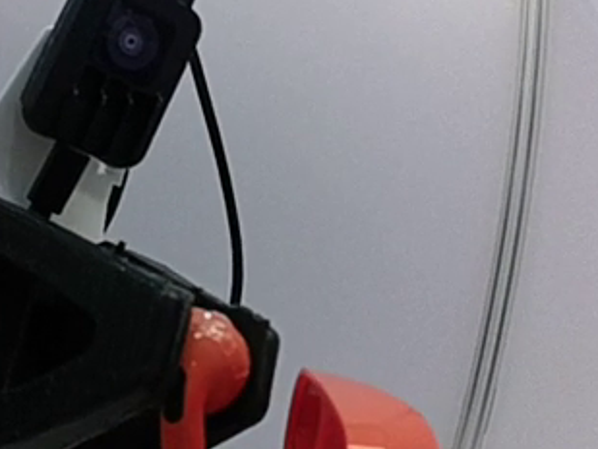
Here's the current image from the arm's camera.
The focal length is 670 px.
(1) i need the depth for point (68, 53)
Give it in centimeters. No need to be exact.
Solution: It's 16 centimeters away.
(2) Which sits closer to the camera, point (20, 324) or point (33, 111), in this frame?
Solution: point (20, 324)
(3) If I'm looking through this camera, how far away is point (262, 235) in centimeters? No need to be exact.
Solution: Roughly 80 centimeters from the viewpoint.
